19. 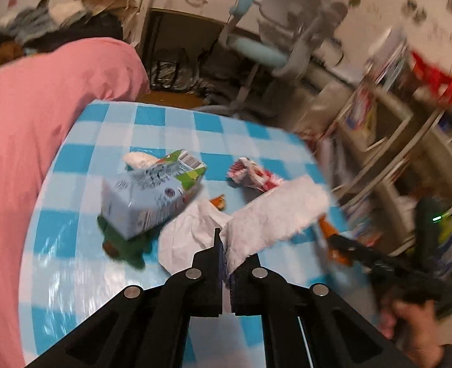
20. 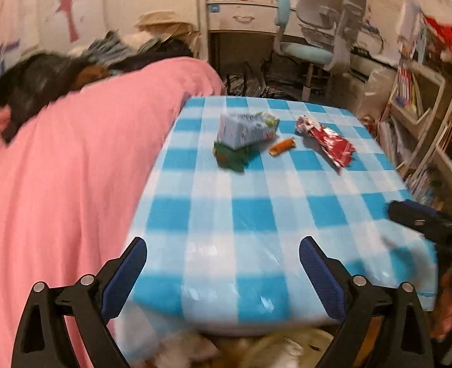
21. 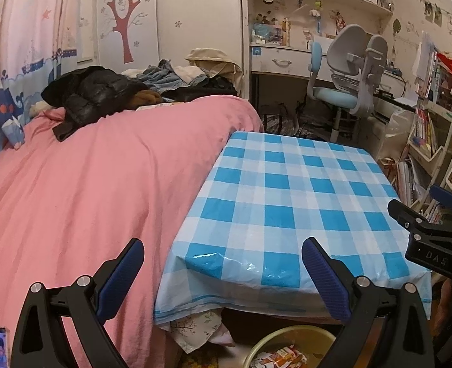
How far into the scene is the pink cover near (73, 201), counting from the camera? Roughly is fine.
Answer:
11 inches.
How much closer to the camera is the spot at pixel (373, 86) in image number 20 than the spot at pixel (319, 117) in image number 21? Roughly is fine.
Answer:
32 inches.
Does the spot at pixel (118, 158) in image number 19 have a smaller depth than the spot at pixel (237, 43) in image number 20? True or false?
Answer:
True.
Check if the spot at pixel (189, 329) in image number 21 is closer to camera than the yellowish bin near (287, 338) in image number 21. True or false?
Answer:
True.
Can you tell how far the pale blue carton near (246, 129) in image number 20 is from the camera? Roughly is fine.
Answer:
11 inches.
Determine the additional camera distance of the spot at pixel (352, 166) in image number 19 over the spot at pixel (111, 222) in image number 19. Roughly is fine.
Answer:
26 inches.
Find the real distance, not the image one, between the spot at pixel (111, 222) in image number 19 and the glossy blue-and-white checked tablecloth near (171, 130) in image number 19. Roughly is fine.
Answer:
8 inches.
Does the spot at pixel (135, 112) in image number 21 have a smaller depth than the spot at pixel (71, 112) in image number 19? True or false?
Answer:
False.
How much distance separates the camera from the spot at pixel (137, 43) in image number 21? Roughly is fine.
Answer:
43 inches.
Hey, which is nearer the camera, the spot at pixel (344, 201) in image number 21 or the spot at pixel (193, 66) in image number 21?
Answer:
The spot at pixel (344, 201) in image number 21.
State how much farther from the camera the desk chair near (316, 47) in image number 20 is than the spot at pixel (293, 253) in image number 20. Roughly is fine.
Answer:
20 inches.
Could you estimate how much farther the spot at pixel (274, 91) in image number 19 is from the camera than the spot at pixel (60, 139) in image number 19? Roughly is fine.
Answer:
37 inches.
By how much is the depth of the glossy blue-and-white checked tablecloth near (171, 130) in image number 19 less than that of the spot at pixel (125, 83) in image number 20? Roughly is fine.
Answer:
6 inches.
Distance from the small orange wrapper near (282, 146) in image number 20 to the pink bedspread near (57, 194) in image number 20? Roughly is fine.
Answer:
15 inches.
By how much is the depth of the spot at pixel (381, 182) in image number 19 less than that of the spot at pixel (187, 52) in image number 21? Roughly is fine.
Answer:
18 inches.
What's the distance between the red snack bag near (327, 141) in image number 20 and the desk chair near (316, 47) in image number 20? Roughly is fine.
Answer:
29 inches.
